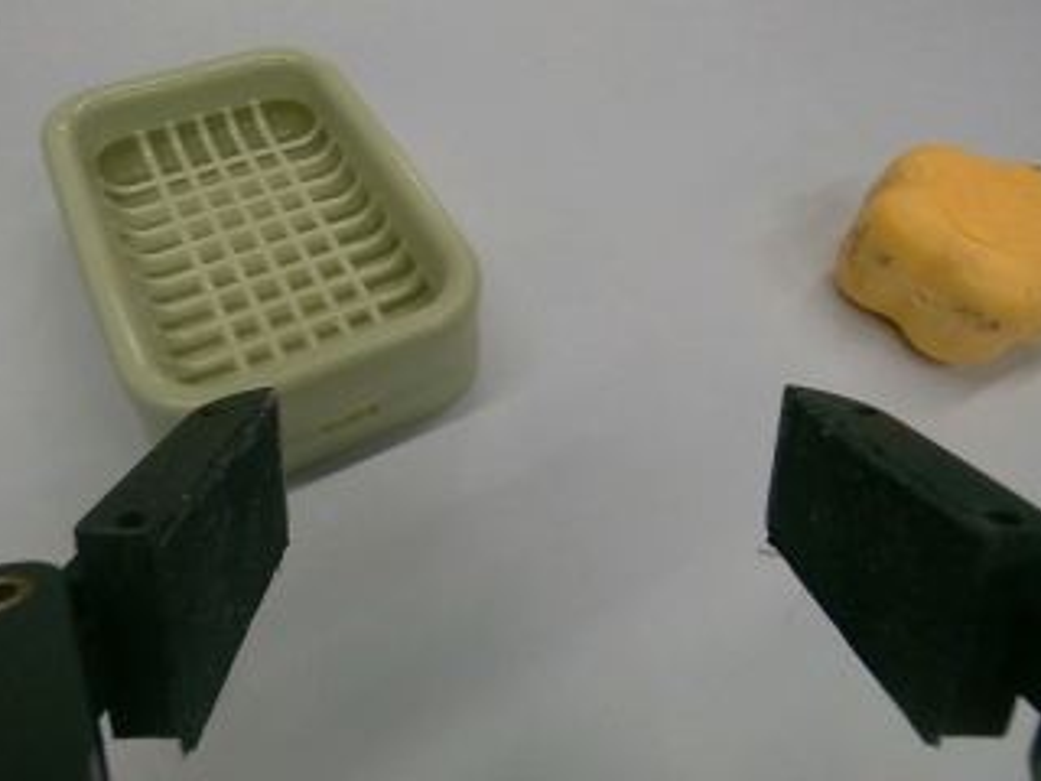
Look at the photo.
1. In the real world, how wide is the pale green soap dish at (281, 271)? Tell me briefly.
That'd be about 8.2 cm.
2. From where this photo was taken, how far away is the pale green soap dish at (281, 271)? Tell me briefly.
18.3 cm from the camera.
